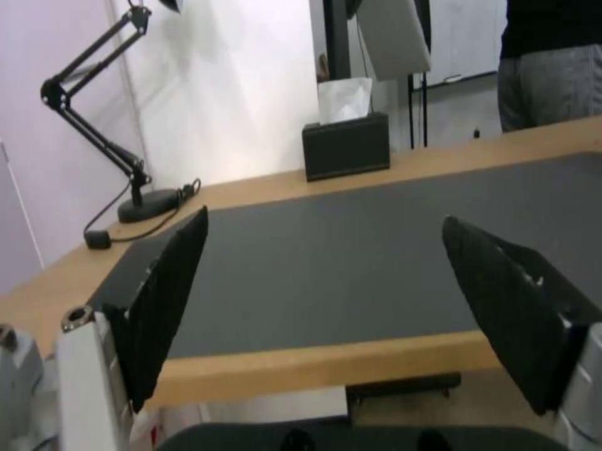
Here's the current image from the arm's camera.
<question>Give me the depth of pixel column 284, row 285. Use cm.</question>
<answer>~35.6 cm</answer>
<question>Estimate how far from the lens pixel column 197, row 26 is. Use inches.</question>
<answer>~31.7 in</answer>
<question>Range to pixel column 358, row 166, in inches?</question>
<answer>~27.6 in</answer>
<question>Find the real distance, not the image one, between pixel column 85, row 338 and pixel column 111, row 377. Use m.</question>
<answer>~0.009 m</answer>
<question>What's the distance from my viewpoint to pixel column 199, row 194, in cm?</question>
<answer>~80.9 cm</answer>
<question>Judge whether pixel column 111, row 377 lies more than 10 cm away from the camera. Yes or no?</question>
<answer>no</answer>
